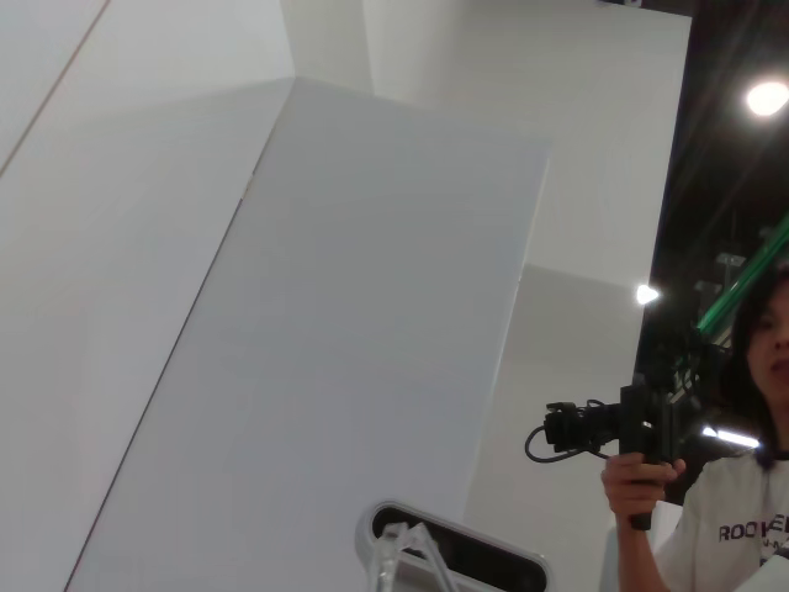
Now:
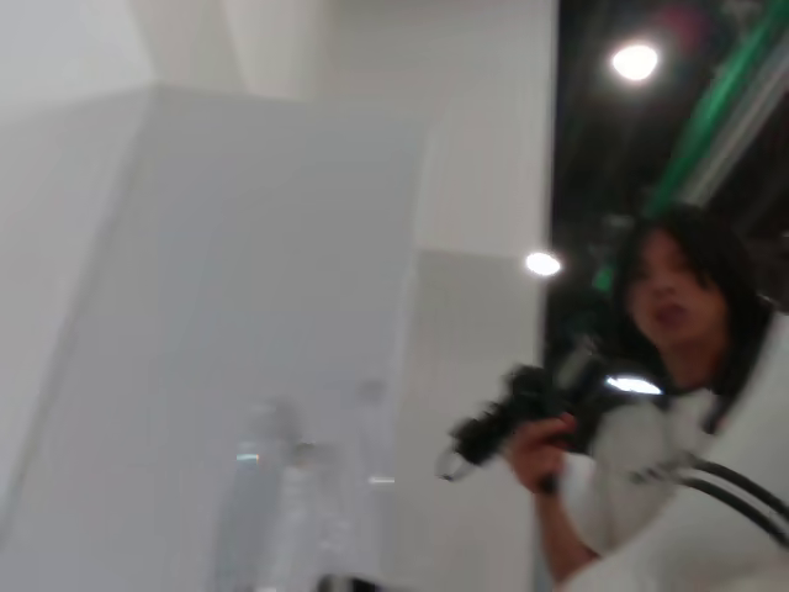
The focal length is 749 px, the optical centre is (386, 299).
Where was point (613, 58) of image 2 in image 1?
[742, 93]
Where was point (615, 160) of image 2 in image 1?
[731, 198]
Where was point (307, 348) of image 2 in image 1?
[408, 348]
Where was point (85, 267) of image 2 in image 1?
[215, 244]
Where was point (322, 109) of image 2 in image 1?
[449, 119]
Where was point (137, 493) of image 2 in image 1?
[237, 461]
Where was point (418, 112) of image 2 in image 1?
[534, 128]
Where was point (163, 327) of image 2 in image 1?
[277, 310]
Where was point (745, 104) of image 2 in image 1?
out of view
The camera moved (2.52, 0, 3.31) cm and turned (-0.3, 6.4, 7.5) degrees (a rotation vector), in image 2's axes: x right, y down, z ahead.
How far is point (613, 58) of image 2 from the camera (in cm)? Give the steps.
Match in image 1: (742, 93)
Lens distortion: small
Corrected for the turn = (742, 93) rotated by (0.3, -6.4, -7.5) degrees = (617, 60)
Parallax in x = 617 - 613 = 4 px, too small to triangulate
Estimated depth ≈ 408.8 cm
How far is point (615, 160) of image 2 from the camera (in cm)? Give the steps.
Match in image 1: (731, 198)
Lens distortion: small
Corrected for the turn = (731, 198) rotated by (0.3, -6.4, -7.5) degrees = (619, 161)
Parallax in x = 619 - 615 = 4 px, too small to triangulate
Estimated depth ≈ 468.9 cm
